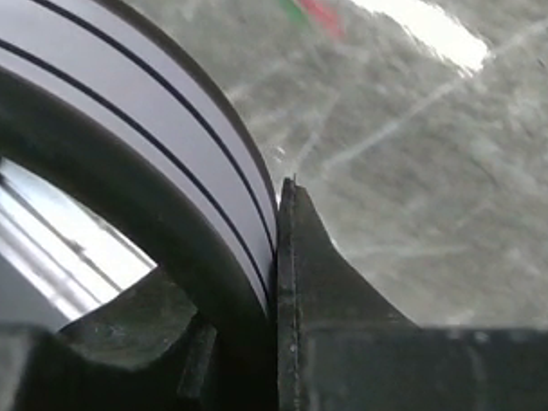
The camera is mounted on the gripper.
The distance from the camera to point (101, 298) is 538 mm.
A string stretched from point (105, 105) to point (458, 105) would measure 401 mm.
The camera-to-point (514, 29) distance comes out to 441 mm.
